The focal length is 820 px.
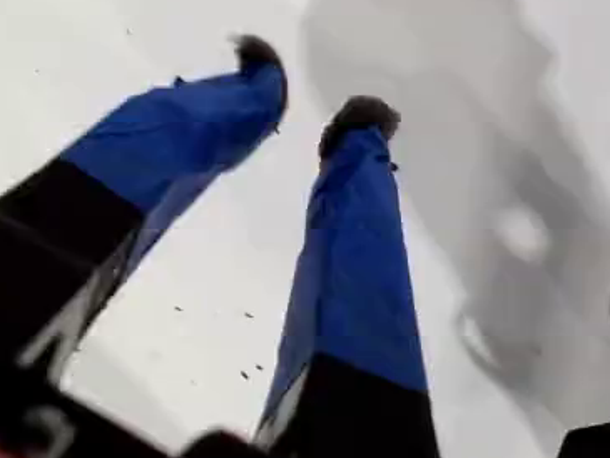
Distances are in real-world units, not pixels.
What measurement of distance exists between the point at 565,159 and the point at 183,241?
14.8cm

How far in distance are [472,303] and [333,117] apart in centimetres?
7.0

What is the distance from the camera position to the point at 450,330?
255 millimetres

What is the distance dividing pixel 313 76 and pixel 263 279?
79 mm

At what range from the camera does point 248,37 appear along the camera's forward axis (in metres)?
0.258

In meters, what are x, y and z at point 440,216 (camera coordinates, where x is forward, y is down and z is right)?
(0.243, -0.004, 0.040)

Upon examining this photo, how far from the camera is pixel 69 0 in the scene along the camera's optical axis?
0.293 m

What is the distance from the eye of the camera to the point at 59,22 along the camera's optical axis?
0.300 meters

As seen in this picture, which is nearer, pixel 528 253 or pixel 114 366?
pixel 528 253

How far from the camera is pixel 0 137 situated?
34.1 centimetres

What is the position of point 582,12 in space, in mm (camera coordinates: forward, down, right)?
(200, -54, 69)

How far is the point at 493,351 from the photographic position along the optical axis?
0.817 ft

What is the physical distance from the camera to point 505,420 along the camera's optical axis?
0.837ft

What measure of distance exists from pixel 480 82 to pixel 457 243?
0.049 m

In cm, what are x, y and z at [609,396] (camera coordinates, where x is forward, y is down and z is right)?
(23.3, 4.7, 8.5)

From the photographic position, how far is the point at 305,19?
0.244m

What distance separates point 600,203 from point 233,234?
0.128m

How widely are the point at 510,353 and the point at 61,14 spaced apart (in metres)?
0.196

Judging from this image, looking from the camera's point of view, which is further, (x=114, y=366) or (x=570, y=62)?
(x=114, y=366)

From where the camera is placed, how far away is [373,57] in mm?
237

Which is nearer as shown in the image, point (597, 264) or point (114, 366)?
point (597, 264)
